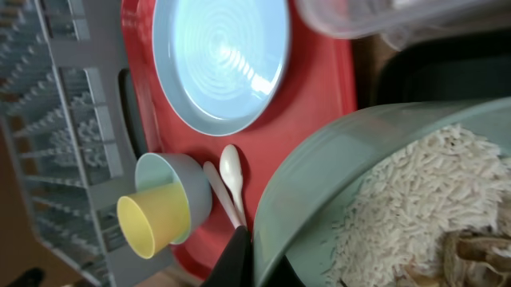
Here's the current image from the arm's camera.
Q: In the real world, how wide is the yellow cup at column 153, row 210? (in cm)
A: About 6.5 centimetres.
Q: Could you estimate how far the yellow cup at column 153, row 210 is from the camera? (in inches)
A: About 10.7 inches.
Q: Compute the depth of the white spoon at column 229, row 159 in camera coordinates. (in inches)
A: About 11.3 inches.
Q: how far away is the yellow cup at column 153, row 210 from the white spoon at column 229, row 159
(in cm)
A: About 9.7 centimetres.
